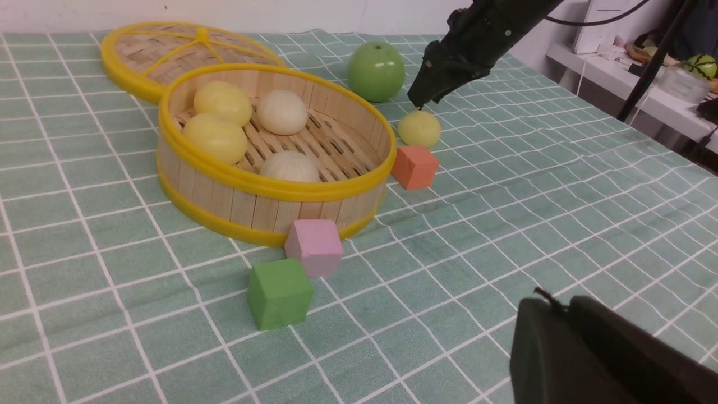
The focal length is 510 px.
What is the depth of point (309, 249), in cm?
38.6
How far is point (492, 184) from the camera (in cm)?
60.6
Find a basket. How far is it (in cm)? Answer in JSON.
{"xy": [248, 205], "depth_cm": 40.1}
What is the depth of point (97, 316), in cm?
33.1
